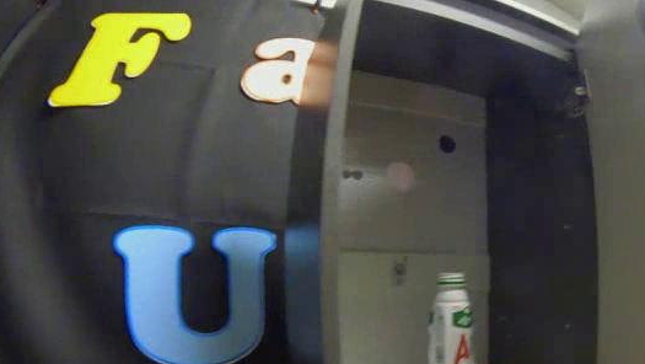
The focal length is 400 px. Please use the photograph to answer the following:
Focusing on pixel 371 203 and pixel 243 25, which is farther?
pixel 243 25

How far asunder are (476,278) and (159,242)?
617 mm

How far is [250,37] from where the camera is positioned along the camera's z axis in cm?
96.7

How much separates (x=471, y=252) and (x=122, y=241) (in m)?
0.675

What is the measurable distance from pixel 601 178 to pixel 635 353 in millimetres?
268

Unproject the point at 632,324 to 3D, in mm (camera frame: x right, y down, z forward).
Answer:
(359, 179, 326)

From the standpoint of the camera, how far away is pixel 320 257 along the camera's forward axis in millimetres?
324

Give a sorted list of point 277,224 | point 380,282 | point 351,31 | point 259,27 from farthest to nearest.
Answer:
point 259,27
point 277,224
point 380,282
point 351,31

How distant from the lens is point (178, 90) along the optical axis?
851 millimetres

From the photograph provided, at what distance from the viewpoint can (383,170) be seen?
0.685 meters

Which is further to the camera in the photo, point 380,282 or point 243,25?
point 243,25

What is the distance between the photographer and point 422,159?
70.3 cm

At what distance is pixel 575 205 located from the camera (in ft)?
1.562

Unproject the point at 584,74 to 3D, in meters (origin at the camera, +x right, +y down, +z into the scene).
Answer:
(0.365, -0.209, 0.480)

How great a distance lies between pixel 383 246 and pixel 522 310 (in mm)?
269

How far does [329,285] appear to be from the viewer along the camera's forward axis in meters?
0.315

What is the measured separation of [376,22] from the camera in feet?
1.743

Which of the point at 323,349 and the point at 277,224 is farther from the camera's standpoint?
the point at 277,224

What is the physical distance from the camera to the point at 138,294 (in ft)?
2.236

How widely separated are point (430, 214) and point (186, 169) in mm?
507

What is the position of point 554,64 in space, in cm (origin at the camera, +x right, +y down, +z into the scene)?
(33.7, -23.2, 52.0)

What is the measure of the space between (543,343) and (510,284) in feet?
0.462

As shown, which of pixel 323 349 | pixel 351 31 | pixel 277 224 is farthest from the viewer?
pixel 277 224
